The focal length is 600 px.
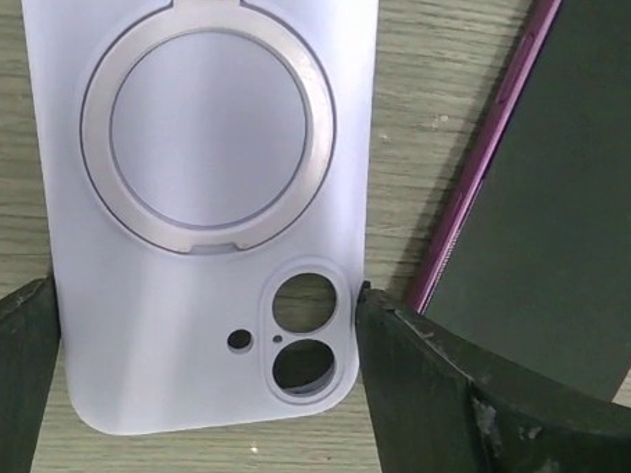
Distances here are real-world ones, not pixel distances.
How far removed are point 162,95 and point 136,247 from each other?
3.5cm

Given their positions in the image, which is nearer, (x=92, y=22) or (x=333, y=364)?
(x=92, y=22)

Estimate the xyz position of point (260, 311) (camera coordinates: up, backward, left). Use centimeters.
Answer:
(-1.8, -14.5, 1.4)

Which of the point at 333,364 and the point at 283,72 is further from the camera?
the point at 333,364

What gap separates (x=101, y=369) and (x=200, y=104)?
68mm

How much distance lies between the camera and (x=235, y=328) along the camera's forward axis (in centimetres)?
14.4

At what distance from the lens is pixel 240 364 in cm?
14.7

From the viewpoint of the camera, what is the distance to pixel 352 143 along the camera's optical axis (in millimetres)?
141

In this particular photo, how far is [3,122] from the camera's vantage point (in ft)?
0.426

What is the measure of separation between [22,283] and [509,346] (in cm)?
13.6

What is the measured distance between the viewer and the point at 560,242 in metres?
0.178

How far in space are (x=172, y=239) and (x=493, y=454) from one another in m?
0.081

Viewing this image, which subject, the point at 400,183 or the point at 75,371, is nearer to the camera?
the point at 75,371

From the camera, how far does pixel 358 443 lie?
182 millimetres

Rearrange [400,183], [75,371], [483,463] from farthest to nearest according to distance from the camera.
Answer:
1. [400,183]
2. [75,371]
3. [483,463]

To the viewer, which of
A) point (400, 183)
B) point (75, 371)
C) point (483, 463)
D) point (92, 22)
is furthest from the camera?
point (400, 183)

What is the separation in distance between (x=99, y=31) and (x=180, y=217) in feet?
0.143

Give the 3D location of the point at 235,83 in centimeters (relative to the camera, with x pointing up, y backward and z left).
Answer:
(3.3, -12.9, 1.8)

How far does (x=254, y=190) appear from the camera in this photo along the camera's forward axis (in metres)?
0.137

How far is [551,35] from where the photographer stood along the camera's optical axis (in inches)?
6.16

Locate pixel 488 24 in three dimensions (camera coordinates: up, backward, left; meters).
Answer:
(0.053, -0.156, -0.042)

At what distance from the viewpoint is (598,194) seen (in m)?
0.177

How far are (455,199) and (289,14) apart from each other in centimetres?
6.6
